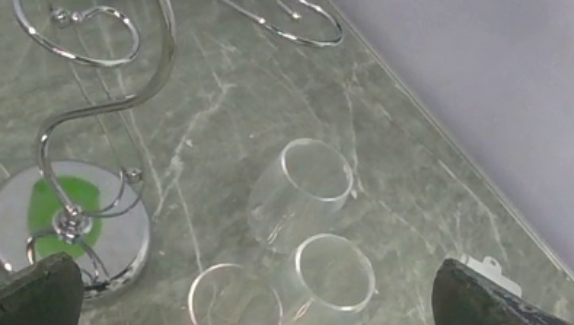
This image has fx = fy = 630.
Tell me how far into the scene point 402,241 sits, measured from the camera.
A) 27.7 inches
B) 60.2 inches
A
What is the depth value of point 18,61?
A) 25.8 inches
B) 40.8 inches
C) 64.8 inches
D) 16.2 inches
A
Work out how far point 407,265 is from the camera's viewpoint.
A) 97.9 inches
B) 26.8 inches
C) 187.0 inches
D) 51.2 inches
B
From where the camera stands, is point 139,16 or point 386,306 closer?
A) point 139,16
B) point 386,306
B
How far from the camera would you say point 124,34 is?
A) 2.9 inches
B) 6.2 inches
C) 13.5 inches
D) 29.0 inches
D
